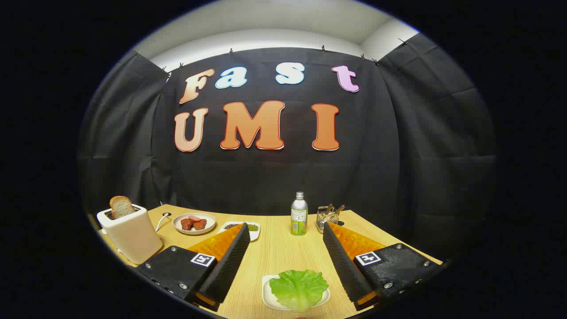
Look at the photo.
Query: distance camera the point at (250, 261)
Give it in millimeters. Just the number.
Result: 348
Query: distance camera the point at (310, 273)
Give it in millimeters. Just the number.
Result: 250
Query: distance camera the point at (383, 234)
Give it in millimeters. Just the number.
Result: 439
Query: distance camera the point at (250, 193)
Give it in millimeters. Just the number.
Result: 822
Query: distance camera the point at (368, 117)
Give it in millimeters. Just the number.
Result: 774
